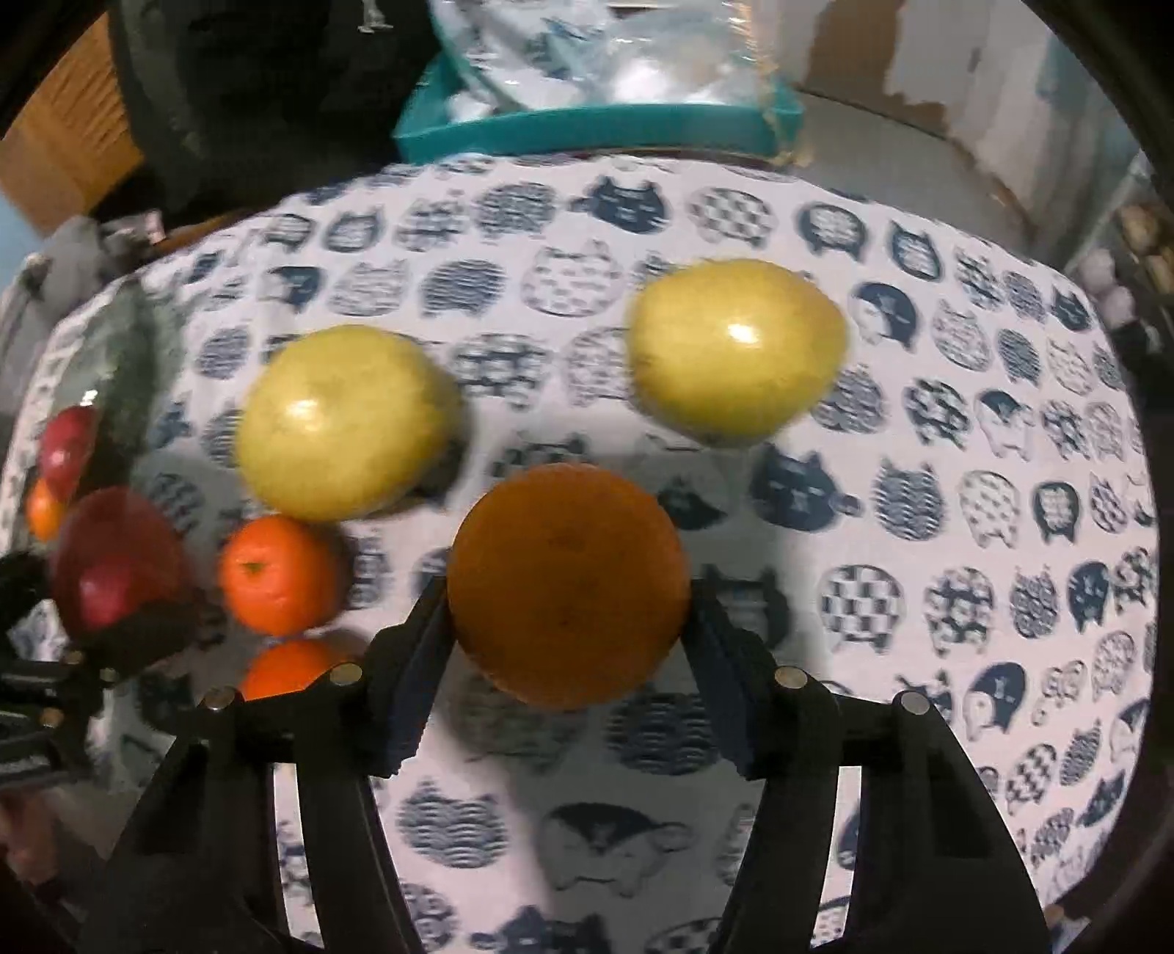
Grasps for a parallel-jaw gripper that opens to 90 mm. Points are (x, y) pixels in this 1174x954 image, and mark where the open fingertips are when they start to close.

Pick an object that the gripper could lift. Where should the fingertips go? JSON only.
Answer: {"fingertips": [[645, 278], [819, 433]]}

